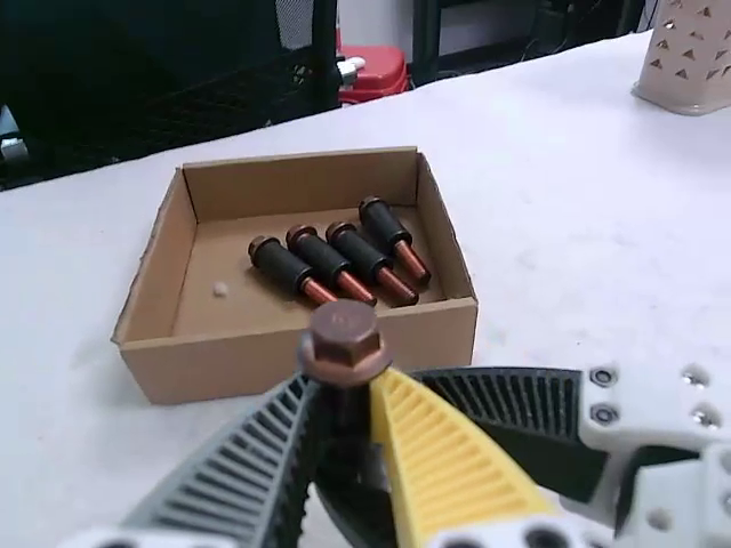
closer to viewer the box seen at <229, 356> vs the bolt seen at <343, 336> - The bolt.
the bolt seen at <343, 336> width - 2.1 centimeters.
